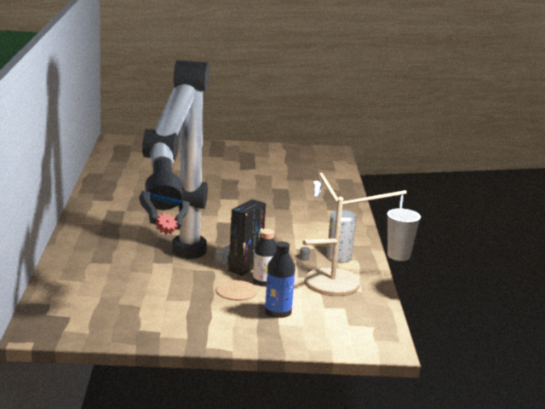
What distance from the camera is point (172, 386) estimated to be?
10.883ft

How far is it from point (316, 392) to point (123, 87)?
2.219 meters

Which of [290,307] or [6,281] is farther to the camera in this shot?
[290,307]

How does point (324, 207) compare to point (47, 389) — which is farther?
point (324, 207)

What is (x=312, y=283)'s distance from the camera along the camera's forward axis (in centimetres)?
227.9

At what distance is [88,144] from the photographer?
9.966 ft

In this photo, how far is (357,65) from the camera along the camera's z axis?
5.223 meters

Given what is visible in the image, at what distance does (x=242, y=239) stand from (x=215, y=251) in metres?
0.122

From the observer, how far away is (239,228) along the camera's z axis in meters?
2.286

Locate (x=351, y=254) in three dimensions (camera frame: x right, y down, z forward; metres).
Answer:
(0.201, 0.127, 2.434)

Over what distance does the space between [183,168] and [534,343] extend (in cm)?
200.8

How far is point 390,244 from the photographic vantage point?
86.57 inches

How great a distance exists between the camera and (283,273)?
209.6 centimetres

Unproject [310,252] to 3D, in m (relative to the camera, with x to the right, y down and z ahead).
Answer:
(0.098, 0.125, 2.478)

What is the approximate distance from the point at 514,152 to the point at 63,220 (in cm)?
374.0

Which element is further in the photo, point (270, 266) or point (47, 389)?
point (47, 389)

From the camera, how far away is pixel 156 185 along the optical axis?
2084mm

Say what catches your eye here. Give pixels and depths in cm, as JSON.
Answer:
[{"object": "bottle", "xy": [280, 283], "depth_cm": 210.4}, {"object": "coaster", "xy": [237, 290], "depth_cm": 224.0}]
